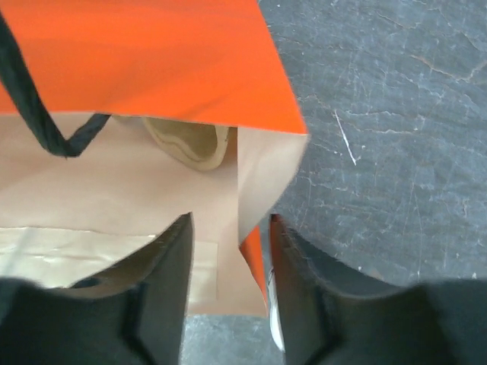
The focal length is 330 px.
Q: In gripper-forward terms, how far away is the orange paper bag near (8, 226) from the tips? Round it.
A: 0.10 m.
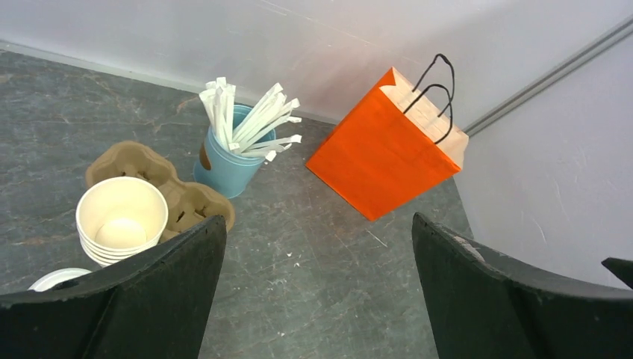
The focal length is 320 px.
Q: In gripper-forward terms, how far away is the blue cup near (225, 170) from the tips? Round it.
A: 0.27 m.
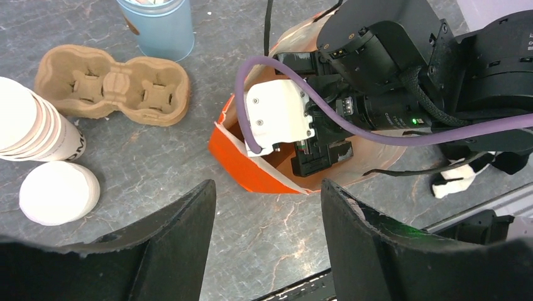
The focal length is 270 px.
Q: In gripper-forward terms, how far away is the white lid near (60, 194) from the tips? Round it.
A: 0.12 m.
